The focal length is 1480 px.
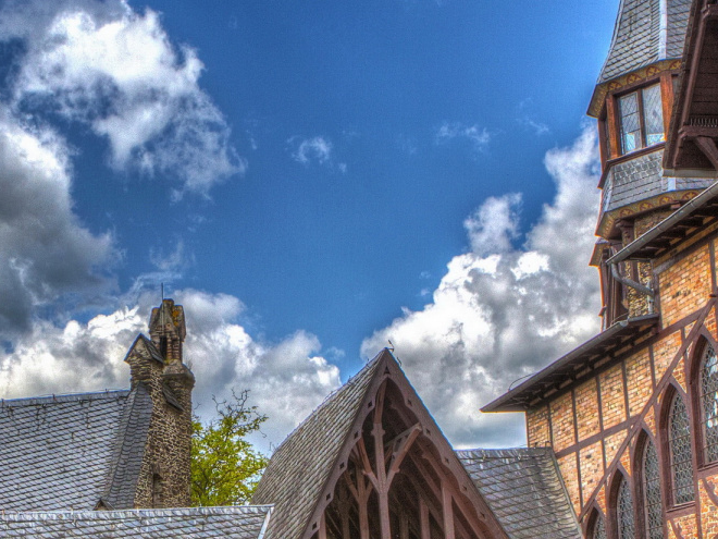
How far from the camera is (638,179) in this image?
30051 millimetres

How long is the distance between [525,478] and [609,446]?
2.42 m

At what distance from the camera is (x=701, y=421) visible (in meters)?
22.2

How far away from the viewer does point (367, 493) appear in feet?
69.7

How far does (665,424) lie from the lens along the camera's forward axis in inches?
924

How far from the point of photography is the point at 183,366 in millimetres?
34810

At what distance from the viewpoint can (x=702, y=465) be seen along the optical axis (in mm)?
21967

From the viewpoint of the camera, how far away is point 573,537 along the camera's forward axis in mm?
26092

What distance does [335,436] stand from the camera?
20763mm

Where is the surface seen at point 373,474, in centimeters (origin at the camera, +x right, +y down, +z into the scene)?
(20, 287, 2073)

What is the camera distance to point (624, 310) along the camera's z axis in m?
31.5

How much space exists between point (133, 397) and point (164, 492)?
2613 millimetres

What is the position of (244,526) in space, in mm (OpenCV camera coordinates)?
(-1913, 4294, 24458)

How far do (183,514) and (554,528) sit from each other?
21.6ft

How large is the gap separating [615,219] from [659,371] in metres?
6.85

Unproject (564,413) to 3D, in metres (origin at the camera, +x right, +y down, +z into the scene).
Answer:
(3.77, 2.69, 27.93)

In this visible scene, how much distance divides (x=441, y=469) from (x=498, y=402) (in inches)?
311
